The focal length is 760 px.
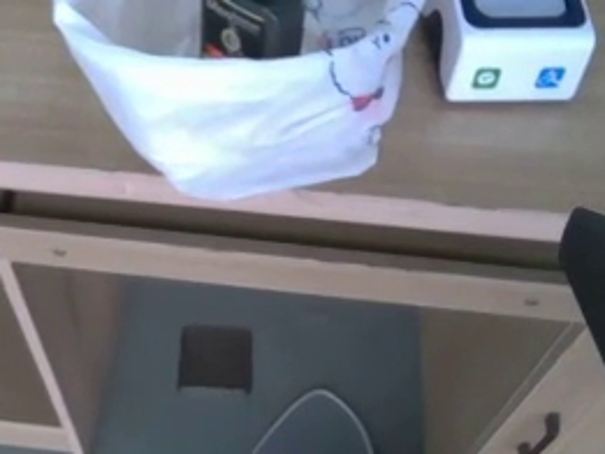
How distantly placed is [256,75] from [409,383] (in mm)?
868

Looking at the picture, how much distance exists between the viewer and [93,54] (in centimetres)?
43.2

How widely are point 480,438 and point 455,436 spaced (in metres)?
0.099

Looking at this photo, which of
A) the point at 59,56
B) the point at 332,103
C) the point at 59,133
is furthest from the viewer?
the point at 59,56

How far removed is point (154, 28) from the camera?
0.580 meters

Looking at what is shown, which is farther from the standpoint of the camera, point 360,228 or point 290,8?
point 360,228

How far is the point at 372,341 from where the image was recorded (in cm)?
125.0

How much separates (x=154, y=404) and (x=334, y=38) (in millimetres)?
726

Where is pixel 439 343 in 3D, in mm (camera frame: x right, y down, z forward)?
(193, 172, 1138)

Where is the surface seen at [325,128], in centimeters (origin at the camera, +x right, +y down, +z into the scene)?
(1.3, -5.8, 48.1)

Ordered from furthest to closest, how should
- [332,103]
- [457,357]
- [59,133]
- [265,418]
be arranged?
[265,418] → [457,357] → [59,133] → [332,103]

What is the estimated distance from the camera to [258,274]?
24.31 inches

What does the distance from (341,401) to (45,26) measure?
0.775m

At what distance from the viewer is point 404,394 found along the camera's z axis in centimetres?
120.2

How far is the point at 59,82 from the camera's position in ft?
1.810

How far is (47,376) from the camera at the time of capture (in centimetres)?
83.9

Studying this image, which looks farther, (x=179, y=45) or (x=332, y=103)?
(x=179, y=45)

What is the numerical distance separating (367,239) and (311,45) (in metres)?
0.154

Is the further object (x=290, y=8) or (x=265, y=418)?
(x=265, y=418)

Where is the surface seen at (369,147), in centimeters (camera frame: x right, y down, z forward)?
(4.2, -5.0, 52.0)

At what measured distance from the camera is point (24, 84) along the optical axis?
54.6cm

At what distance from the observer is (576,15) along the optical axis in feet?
1.843

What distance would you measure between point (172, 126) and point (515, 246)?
30.4 centimetres
